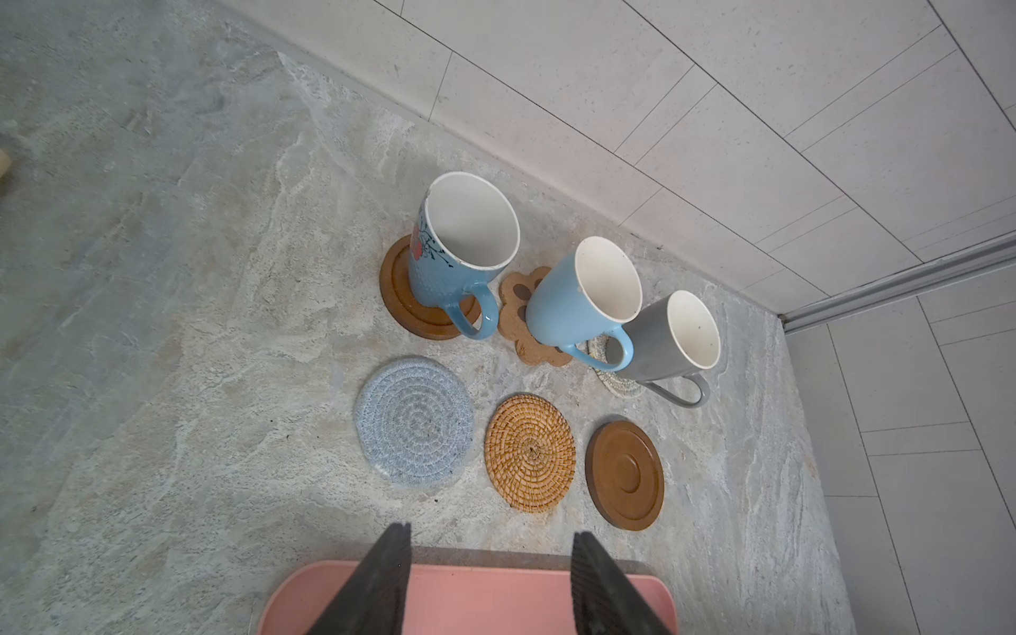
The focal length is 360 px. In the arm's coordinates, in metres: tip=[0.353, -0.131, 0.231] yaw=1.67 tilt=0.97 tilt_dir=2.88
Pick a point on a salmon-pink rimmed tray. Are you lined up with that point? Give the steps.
Salmon-pink rimmed tray: pixel (456, 598)
Where the gripper would land if lowered straight down: (354, 521)
Error right in the image: about 0.087 m
Error up in the image: about -0.056 m
Image right, in the arm's axes = (cos(yaw), sin(yaw)) = (cos(1.67), sin(1.67)) = (-0.099, 0.995)
Image up, in the arm's axes = (-sin(yaw), cos(yaw)) = (-0.995, -0.099)
Move = error right * image right + error up * image up = 0.087 * (-0.099, 0.995) + (-0.056) * (-0.995, -0.099) = (0.047, 0.092) m
Target = tip + move = (0.353, -0.131) + (0.047, 0.092) = (0.400, -0.039) m
Length of the move = sqrt(0.047^2 + 0.092^2) = 0.103 m
Lined up (within 0.02 m)? 0.103 >= 0.02, so no
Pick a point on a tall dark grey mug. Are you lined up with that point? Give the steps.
Tall dark grey mug: pixel (661, 323)
Where the gripper would land if lowered straight down: (354, 521)
Error right in the image: about 0.258 m
Error up in the image: about 0.165 m
Image right, in the arm's axes = (cos(yaw), sin(yaw)) = (cos(1.67), sin(1.67)) = (-0.099, 0.995)
Image up, in the arm's axes = (-sin(yaw), cos(yaw)) = (-0.995, -0.099)
Move = error right * image right + error up * image up = 0.258 * (-0.099, 0.995) + 0.165 * (-0.995, -0.099) = (-0.190, 0.240) m
Target = tip + move = (0.353, -0.131) + (-0.190, 0.240) = (0.163, 0.109) m
Length of the move = sqrt((-0.190)^2 + 0.240^2) = 0.306 m
Lined up (within 0.02 m)? 0.306 >= 0.02, so no
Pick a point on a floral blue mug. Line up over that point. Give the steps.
Floral blue mug: pixel (446, 261)
Where the gripper would land if lowered straight down: (354, 521)
Error right in the image: about 0.025 m
Error up in the image: about 0.164 m
Image right, in the arm's axes = (cos(yaw), sin(yaw)) = (cos(1.67), sin(1.67)) = (-0.099, 0.995)
Image up, in the arm's axes = (-sin(yaw), cos(yaw)) = (-0.995, -0.099)
Move = error right * image right + error up * image up = 0.025 * (-0.099, 0.995) + 0.164 * (-0.995, -0.099) = (-0.166, 0.009) m
Target = tip + move = (0.353, -0.131) + (-0.166, 0.009) = (0.187, -0.122) m
Length of the move = sqrt((-0.166)^2 + 0.009^2) = 0.166 m
Lined up before moving (within 0.02 m)? 0.166 >= 0.02, so no
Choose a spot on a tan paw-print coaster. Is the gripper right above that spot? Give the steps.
Tan paw-print coaster: pixel (516, 285)
Where the gripper would land if lowered straight down: (354, 521)
Error right in the image: about 0.146 m
Error up in the image: about 0.229 m
Image right, in the arm's axes = (cos(yaw), sin(yaw)) = (cos(1.67), sin(1.67)) = (-0.099, 0.995)
Image up, in the arm's axes = (-sin(yaw), cos(yaw)) = (-0.995, -0.099)
Move = error right * image right + error up * image up = 0.146 * (-0.099, 0.995) + 0.229 * (-0.995, -0.099) = (-0.242, 0.123) m
Target = tip + move = (0.353, -0.131) + (-0.242, 0.123) = (0.111, -0.008) m
Length of the move = sqrt((-0.242)^2 + 0.123^2) = 0.271 m
Lined up (within 0.02 m)? 0.271 >= 0.02, so no
